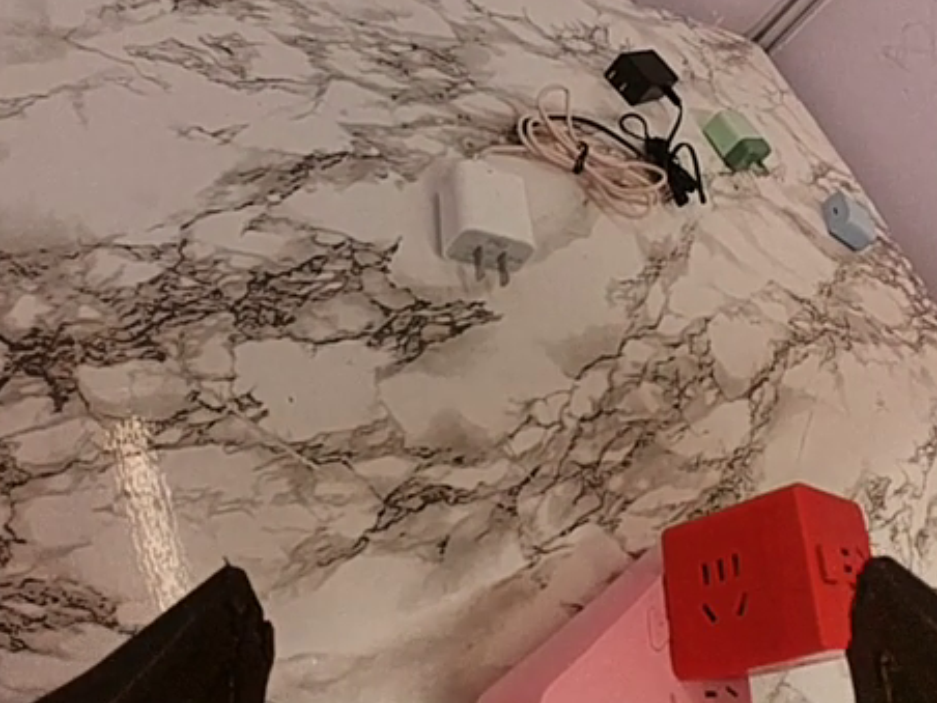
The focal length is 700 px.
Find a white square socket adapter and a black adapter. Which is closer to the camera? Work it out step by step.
White square socket adapter: pixel (484, 202), depth ≈ 32.1 cm
Black adapter: pixel (641, 77), depth ≈ 50.7 cm
Compare the depths: 32.1 < 50.7
Closer to the camera: white square socket adapter
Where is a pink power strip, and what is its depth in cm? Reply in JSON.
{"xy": [604, 679], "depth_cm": 19.0}
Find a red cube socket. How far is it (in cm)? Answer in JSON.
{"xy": [759, 571], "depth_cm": 20.7}
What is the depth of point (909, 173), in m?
0.726
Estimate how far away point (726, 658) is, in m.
0.201
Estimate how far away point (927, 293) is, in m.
0.709
